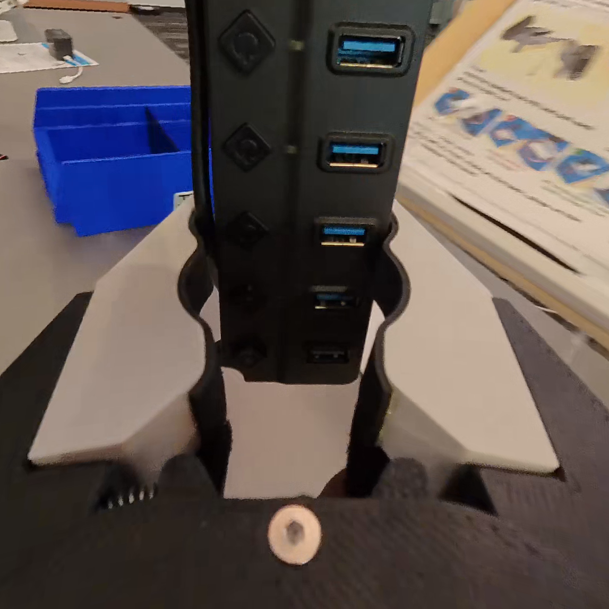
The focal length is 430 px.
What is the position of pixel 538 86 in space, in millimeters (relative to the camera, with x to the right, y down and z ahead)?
(182, -171, 316)

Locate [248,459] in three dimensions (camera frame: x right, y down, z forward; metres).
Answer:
(-0.043, 0.113, 0.342)

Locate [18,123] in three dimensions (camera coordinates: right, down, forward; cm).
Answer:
(-53.9, -34.2, 74.8)

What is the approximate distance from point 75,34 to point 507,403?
5.225ft

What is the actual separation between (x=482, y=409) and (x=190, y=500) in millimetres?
46

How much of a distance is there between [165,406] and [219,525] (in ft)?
0.07

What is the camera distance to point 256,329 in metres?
0.13

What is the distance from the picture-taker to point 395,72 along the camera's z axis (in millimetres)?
84

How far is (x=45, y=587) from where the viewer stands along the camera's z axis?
50 millimetres

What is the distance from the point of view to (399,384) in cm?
7.5

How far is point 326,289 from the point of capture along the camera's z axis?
120 mm

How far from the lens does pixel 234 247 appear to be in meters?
0.11

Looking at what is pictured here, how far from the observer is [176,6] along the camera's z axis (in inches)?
172.45

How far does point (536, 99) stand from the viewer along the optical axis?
0.31 metres

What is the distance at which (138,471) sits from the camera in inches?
2.68
